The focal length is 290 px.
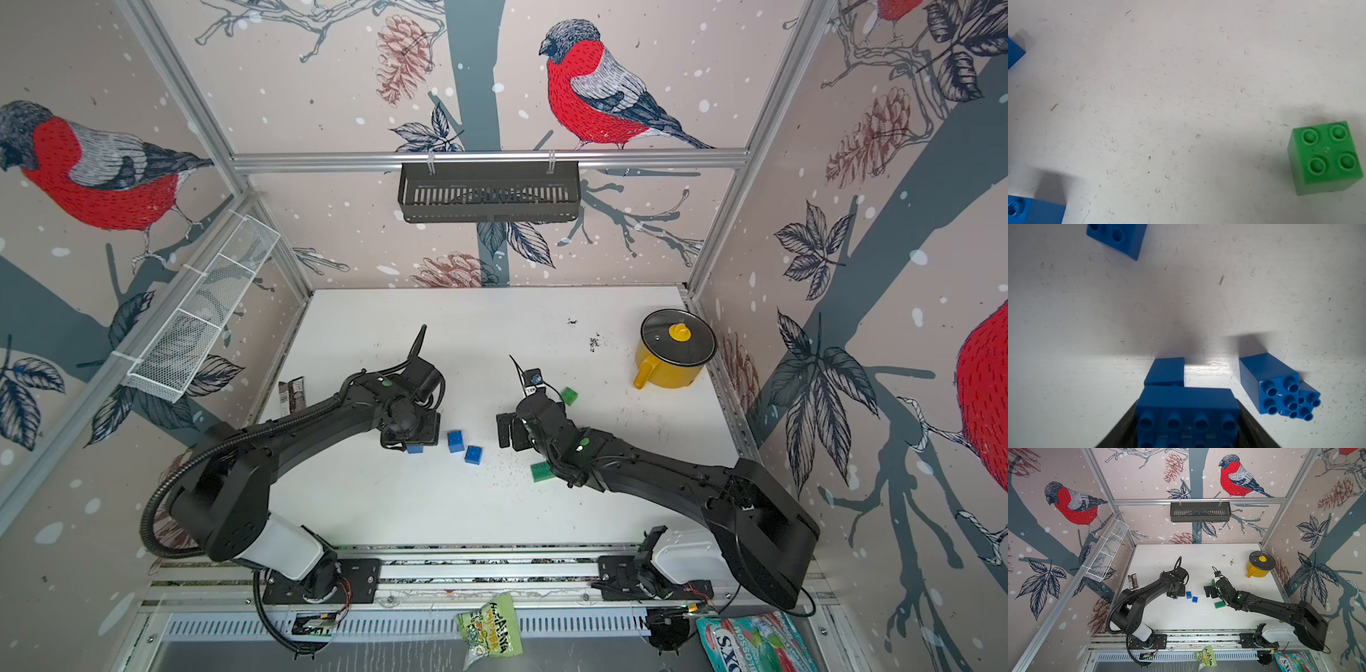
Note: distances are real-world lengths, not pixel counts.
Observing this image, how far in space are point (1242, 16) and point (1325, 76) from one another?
88mm

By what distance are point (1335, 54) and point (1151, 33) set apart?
0.163 m

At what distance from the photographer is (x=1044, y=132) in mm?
262

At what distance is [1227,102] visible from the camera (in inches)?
9.13

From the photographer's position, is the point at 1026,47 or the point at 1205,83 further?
the point at 1026,47

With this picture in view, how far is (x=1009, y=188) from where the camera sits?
0.248m

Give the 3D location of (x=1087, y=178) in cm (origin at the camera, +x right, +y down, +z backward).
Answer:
(-7.8, 4.9, -23.5)

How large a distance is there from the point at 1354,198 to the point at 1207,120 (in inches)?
4.47

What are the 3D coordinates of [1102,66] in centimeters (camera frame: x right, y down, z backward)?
(-7.9, -4.1, -27.5)

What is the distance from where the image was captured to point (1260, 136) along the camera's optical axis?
216mm

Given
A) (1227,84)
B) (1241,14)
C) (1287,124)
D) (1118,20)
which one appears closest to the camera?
(1287,124)

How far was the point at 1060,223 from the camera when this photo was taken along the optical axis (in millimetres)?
224

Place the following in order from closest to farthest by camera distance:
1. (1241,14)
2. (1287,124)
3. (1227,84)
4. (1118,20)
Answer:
1. (1287,124)
2. (1227,84)
3. (1241,14)
4. (1118,20)

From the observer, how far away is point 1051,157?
250 mm

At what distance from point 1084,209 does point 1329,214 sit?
17.5cm

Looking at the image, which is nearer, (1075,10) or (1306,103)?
(1306,103)

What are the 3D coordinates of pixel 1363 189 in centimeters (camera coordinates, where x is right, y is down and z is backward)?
(11.7, 4.8, -18.6)

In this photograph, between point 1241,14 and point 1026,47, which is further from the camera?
point 1026,47

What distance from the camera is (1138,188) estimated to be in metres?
0.222

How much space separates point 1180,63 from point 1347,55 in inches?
5.40

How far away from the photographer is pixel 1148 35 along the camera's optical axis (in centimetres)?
27.8

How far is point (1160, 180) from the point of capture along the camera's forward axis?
221mm

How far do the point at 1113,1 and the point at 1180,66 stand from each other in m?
0.112
